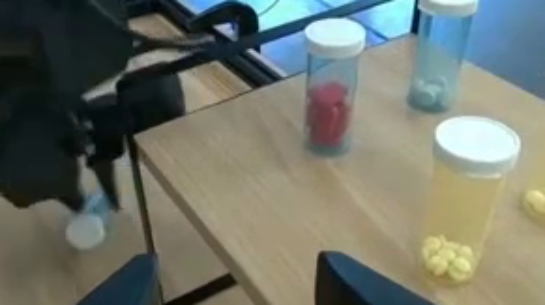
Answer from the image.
1. Would a 4.3 cm slot accommodate the cap at 474,146 widthwise? True or false?
true
2. In terms of distance to the camera, which is greater: the white-capped blue bottle at 450,0 or the cap at 474,146?
The white-capped blue bottle is further.
